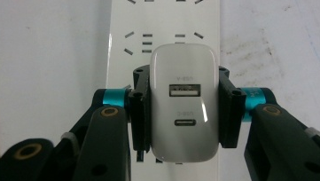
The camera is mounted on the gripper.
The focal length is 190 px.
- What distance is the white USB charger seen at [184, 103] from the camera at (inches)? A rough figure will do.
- roughly 4 inches
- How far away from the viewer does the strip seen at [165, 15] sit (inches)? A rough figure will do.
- roughly 6 inches
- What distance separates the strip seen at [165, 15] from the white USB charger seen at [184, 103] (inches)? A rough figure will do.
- roughly 3 inches
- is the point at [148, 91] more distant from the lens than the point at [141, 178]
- no
